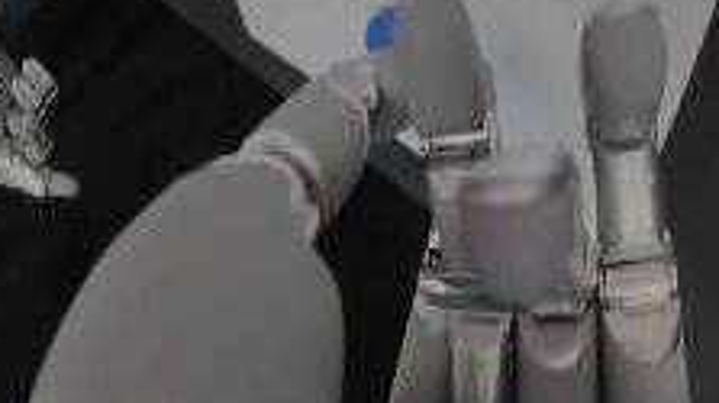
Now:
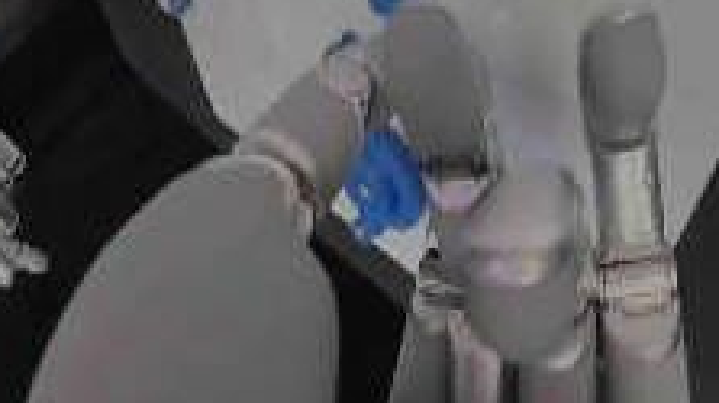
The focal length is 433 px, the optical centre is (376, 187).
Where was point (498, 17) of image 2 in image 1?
out of view
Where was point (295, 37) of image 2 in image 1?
out of view
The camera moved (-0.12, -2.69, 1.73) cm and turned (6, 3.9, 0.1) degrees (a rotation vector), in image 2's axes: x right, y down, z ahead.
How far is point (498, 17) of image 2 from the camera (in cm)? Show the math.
In image 1: out of view, so can't triangulate
Depth ≈ 13.3 cm
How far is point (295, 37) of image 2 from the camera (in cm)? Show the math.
In image 1: out of view, so can't triangulate
Depth ≈ 23.8 cm
